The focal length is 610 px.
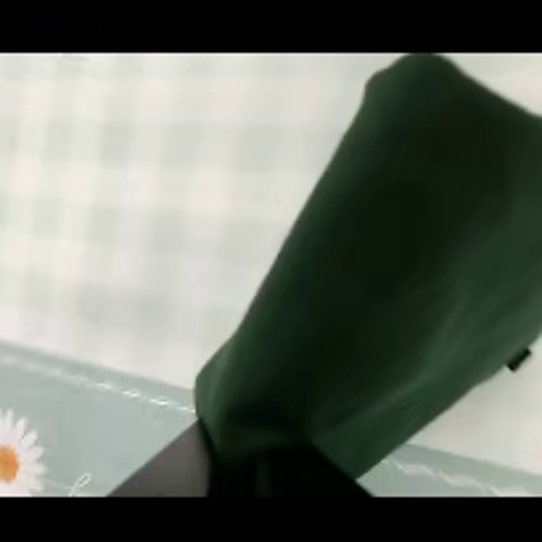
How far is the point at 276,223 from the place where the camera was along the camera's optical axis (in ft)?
1.743

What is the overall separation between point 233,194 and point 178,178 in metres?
0.063

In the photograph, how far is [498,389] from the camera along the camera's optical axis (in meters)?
0.450

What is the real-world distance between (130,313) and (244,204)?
16.3 centimetres

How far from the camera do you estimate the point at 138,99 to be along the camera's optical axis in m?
0.599

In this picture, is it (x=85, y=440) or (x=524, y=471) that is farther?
(x=85, y=440)

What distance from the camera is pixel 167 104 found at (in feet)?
1.913

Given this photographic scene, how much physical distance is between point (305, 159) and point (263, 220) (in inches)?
2.48

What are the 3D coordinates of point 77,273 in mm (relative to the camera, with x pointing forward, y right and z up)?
(629, -204, -2)

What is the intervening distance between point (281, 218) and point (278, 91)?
0.357 feet

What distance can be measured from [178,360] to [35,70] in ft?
1.178

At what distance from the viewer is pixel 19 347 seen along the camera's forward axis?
664 mm

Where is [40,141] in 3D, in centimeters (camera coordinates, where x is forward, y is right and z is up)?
(65.7, -25.1, 14.2)

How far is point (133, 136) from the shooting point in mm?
601

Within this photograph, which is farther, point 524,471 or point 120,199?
point 120,199

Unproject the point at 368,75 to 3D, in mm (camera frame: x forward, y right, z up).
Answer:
(498, 77, 155)

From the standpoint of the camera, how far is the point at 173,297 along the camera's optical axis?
576 millimetres

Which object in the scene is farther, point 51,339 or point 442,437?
point 51,339

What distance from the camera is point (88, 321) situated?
62.1 centimetres

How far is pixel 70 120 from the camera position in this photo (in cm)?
63.8

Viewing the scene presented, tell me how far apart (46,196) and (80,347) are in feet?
0.557
